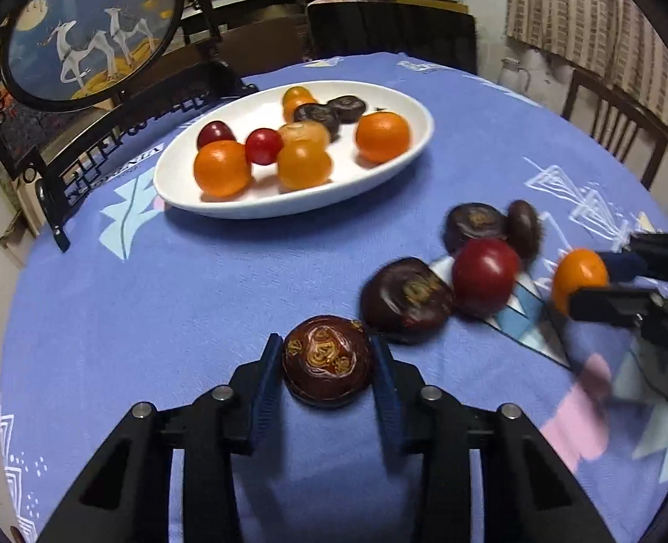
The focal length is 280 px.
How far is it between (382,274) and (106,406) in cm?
18.3

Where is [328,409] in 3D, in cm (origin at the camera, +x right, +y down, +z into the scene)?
(-0.2, 6.2, 11.2)

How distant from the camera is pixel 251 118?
0.284 meters

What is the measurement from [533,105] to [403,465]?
0.530 meters

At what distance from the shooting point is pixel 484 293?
11.2 cm

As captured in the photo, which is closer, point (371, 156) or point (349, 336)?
point (349, 336)

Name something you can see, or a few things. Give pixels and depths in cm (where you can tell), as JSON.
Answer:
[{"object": "dark brown mangosteen", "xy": [327, 360], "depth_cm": 10.6}, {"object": "white oval plate", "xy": [350, 181], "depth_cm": 14.7}, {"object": "black stand", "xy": [84, 39]}]

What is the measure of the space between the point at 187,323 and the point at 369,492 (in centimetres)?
13.2

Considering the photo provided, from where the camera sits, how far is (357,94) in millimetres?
275

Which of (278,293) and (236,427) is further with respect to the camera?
(278,293)

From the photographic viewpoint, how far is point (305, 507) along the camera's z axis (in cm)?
8.4

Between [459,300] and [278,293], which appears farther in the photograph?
[278,293]

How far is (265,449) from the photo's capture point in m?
0.101

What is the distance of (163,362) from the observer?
0.129 metres

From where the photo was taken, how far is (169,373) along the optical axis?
12.5 cm

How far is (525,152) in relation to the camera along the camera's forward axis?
0.231 meters

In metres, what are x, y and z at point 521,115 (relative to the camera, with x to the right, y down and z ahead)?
(0.281, -0.231, 0.287)

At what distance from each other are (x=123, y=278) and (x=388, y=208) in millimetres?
210
